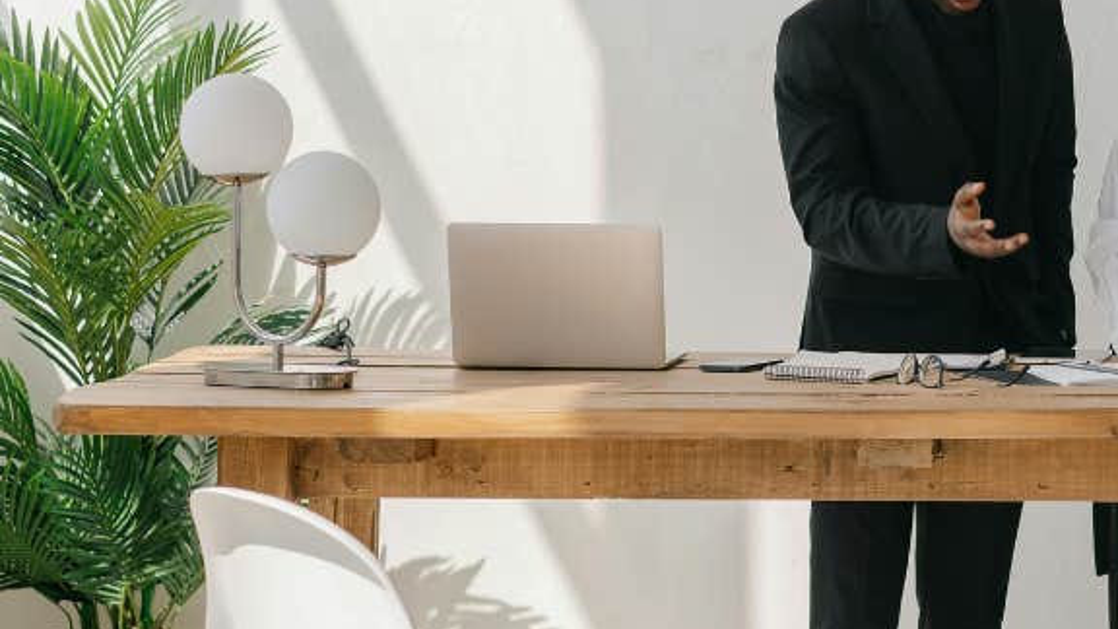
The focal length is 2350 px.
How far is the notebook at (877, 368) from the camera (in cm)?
327.8
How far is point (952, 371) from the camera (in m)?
3.238
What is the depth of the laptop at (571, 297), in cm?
331.1
